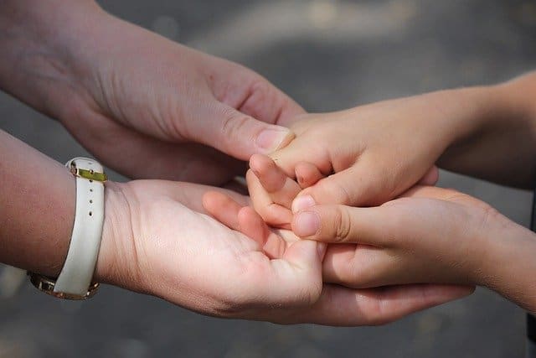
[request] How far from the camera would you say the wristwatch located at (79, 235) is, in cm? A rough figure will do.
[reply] 57 cm from the camera.
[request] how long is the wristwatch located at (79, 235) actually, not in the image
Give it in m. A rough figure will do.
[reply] Around 0.07 m long.
